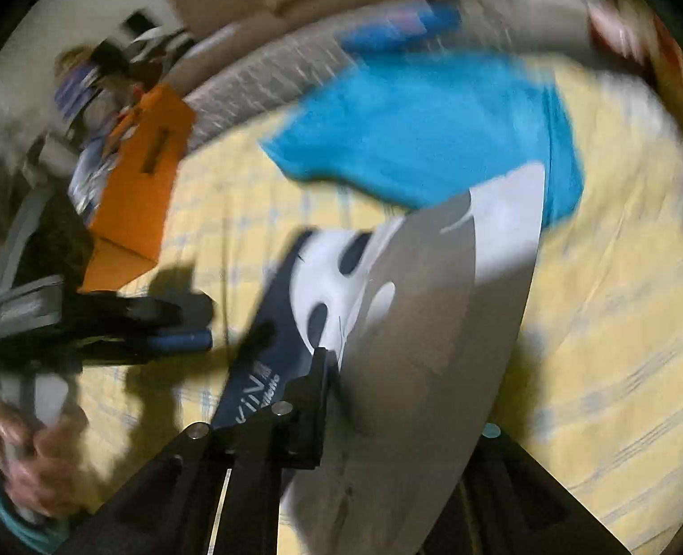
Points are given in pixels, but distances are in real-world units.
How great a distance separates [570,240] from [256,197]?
0.23 meters

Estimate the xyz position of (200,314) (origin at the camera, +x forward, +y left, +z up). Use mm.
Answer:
(113, 64, -17)

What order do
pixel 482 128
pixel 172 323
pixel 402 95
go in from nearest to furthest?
pixel 172 323, pixel 482 128, pixel 402 95

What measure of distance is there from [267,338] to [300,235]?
72 mm

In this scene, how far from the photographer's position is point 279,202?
20.4cm

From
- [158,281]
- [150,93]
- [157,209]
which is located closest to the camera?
[158,281]

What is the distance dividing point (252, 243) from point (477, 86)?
0.22m

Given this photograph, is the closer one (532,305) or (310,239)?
(532,305)

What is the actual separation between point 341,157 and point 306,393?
0.464 ft

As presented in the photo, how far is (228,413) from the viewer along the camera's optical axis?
15.4cm

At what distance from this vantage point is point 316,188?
0.20 metres

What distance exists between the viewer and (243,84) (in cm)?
34.3

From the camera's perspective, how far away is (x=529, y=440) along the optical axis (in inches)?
3.75

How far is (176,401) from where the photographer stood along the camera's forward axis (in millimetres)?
174

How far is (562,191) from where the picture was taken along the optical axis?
0.11 m

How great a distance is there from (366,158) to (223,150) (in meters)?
0.20

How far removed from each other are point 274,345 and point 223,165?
0.20 meters

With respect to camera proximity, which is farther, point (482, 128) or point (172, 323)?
point (482, 128)

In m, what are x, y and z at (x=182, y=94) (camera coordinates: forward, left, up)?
(0.780, 0.629, 0.734)

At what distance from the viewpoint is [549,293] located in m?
0.12

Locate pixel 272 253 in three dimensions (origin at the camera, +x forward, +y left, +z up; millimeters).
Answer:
(188, 48, 17)

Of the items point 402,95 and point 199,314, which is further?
point 402,95

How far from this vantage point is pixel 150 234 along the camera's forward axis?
244mm
